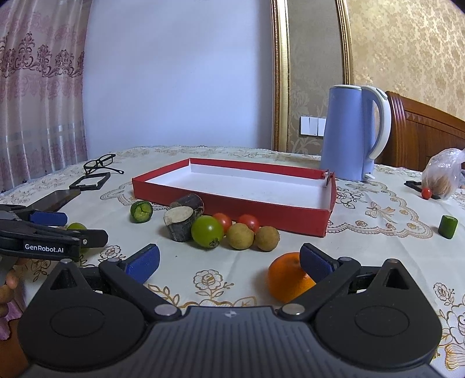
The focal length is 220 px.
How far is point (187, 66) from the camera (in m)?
1.020
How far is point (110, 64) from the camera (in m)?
1.039
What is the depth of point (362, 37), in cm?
79.2
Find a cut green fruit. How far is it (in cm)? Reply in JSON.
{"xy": [141, 211], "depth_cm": 27.2}
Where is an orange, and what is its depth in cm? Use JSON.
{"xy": [288, 276], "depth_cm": 14.6}
